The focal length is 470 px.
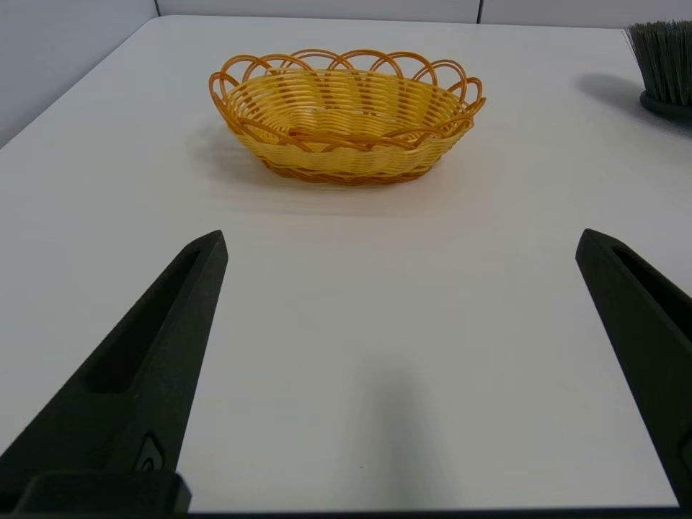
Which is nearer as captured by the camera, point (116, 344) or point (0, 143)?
point (116, 344)

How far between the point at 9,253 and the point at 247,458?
0.198 m

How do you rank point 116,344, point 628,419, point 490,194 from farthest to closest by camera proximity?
point 490,194 > point 628,419 > point 116,344

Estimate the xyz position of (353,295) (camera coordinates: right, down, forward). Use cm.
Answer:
(0.4, 1.9, 24.6)

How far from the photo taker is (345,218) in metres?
0.297

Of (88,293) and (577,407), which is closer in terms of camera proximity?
(577,407)

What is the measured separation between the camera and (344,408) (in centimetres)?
19.7

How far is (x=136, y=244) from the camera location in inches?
11.02

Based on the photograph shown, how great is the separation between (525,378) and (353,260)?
11.2 centimetres

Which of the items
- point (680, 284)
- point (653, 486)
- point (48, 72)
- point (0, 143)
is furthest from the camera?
point (48, 72)

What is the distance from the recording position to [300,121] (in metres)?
0.358

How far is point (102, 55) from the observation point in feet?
1.679

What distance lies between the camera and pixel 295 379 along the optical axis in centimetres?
20.8

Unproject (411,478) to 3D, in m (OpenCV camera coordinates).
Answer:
(0.025, 0.083, 0.174)

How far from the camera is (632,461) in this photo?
175mm

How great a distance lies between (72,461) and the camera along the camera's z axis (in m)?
0.064

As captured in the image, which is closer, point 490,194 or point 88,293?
point 88,293

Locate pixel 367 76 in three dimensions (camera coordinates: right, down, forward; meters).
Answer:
(0.017, -0.140, 0.355)

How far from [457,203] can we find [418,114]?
3.40 inches

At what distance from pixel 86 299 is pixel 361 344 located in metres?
0.145

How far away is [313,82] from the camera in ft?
1.175

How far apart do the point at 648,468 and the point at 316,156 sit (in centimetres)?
23.5

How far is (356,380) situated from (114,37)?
1.683 ft
